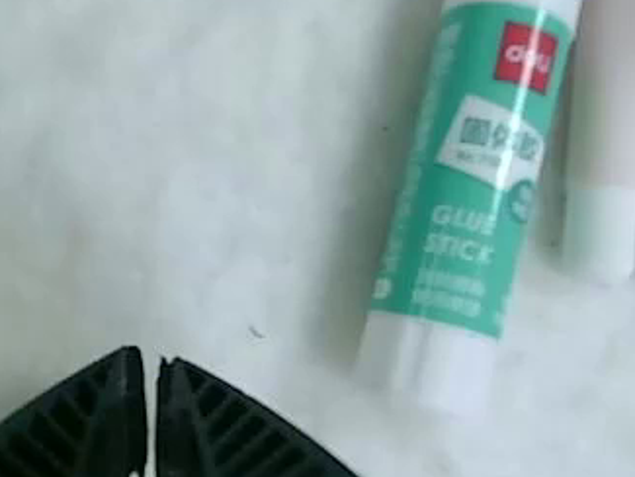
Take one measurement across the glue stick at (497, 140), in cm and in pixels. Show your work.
True span ≈ 2.5 cm
Endpoints: (419, 122), (544, 152)
Apparent span = sqrt((544 - 419)^2 + (152 - 122)^2) = 129 px
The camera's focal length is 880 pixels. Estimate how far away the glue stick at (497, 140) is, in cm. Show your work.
Depth = focal length * true span / apparent span = 880 * 2.5 / 129 = 17.1 cm
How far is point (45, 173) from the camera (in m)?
0.170
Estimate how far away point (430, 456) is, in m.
0.189
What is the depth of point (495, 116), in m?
0.167
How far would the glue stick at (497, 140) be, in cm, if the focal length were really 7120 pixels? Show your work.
Depth = focal length * true span / apparent span = 7120 * 2.5 / 129 = 138.0 cm
